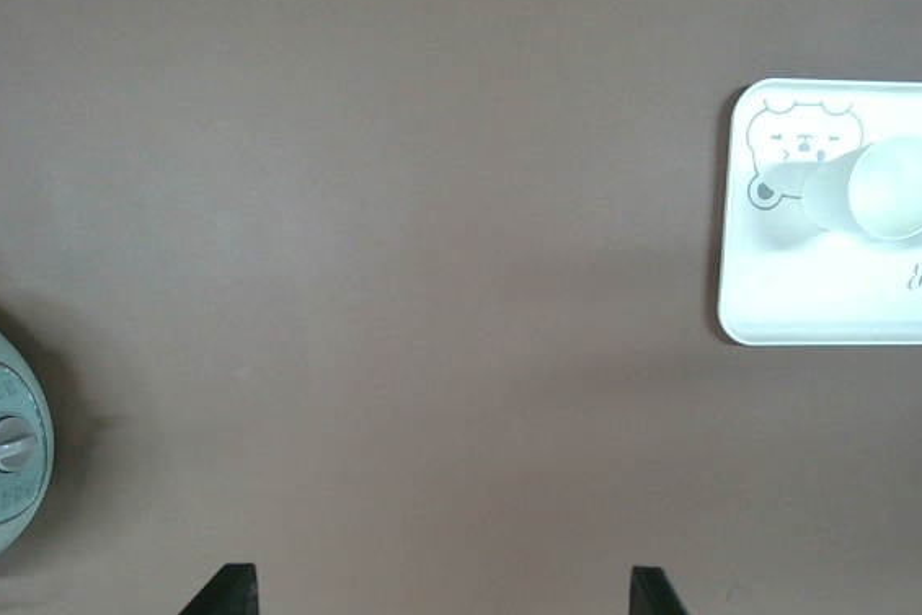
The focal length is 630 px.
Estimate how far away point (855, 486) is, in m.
0.60
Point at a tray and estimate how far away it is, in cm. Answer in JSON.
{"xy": [806, 279], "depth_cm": 55.6}
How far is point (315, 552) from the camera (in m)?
0.57
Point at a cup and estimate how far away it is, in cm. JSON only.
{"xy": [886, 190], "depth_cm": 48.3}
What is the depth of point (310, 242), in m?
0.52
